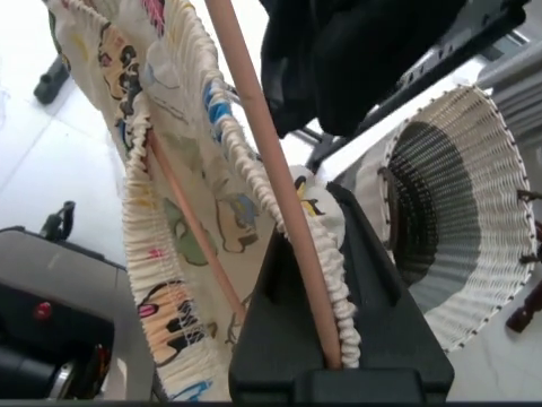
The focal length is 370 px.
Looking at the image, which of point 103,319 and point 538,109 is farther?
point 538,109

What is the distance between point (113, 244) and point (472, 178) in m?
0.904

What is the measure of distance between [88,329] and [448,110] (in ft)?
2.825

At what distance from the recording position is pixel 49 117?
97.1cm

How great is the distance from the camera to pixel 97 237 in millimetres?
963

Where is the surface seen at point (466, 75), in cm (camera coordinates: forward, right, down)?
(123.0, 67.9, -44.4)

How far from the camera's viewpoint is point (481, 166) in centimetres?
79.0

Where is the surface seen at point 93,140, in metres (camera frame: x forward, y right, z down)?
(0.986, -0.472, -0.167)

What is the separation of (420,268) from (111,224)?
0.831m

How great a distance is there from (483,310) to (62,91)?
3.689 feet

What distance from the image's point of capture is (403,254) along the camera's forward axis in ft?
3.372

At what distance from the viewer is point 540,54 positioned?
936mm

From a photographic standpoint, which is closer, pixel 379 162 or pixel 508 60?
pixel 379 162

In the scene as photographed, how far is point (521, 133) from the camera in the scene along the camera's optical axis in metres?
1.159

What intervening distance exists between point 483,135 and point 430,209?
26.3 centimetres

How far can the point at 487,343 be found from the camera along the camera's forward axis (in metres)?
1.144

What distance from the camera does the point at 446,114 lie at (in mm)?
797

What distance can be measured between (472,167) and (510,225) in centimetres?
15.5

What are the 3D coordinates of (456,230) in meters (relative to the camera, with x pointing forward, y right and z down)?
(0.889, 0.463, 0.066)

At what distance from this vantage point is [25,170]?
946 mm
